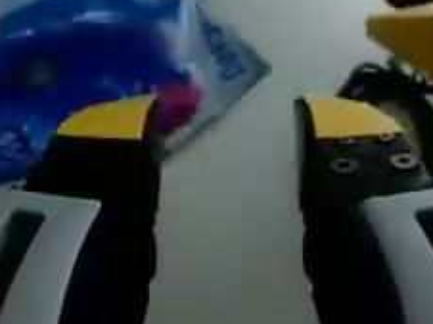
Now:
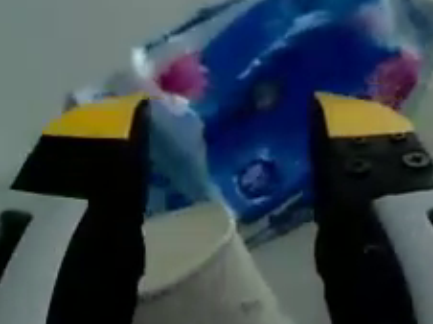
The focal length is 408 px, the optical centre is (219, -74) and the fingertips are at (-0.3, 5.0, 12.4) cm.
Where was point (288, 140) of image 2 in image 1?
[48, 121]
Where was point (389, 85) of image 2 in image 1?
[171, 104]
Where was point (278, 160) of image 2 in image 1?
[32, 135]
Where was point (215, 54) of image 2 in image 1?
[9, 22]
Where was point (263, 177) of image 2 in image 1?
[14, 145]
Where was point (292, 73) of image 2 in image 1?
[67, 60]
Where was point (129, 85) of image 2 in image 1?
out of view
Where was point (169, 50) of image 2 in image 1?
out of view
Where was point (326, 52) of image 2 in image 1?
[108, 52]
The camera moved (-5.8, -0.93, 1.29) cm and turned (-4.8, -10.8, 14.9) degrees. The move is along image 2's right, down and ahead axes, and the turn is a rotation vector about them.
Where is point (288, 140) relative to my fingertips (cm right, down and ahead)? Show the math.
Same point in image 1: (48, 121)
Lens distortion: too large to triangulate
Estimated depth ≈ 17.7 cm
Right of the camera ≈ 3.3 cm
Down from the camera ≈ 10.4 cm
Offset = (right, down, depth) − fingertips = (3.3, 10.4, 17.7) − (-0.3, 5.0, 12.4) = (3.6, 5.4, 5.3) cm
If I closed now, would that point be between the fingertips? no
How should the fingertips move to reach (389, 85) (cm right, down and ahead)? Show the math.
Same point in image 1: (171, 104)
Lens distortion: too large to triangulate
Estimated depth ≈ 19.8 cm
Right of the camera ≈ 9.3 cm
Down from the camera ≈ 8.7 cm
Offset = (right, down, depth) − fingertips = (9.3, 8.7, 19.8) − (-0.3, 5.0, 12.4) = (9.6, 3.7, 7.4) cm
If I closed now, would that point be between the fingertips? no
